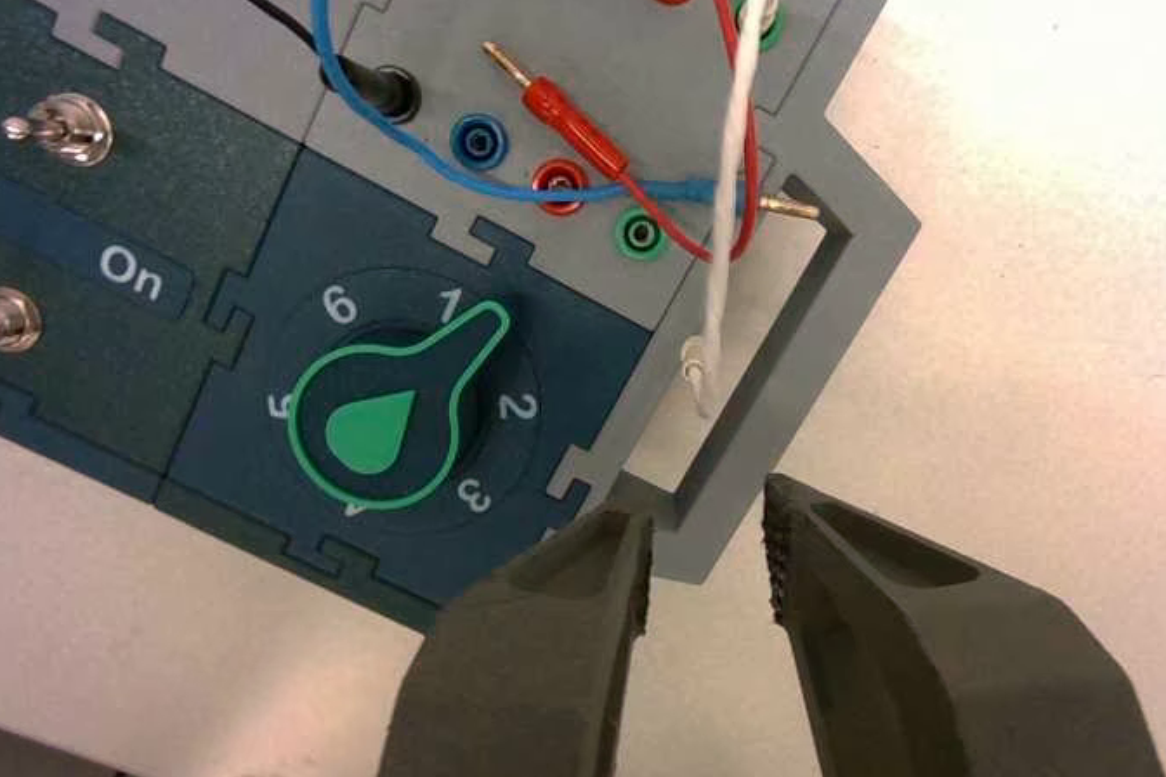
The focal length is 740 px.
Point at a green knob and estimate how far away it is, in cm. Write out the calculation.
Position in the image: (391, 424)
Opposite edges: (387, 345), (435, 490)
Apparent size = sqrt((435 - 387)^2 + (490 - 345)^2) = 153 px
Real size: about 3.7 cm
Distance = focal length * real size / apparent size = 740 * 3.7 / 153 = 17.9 cm
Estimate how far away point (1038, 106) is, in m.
0.263
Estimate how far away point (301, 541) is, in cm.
20.5
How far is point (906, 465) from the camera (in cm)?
29.4
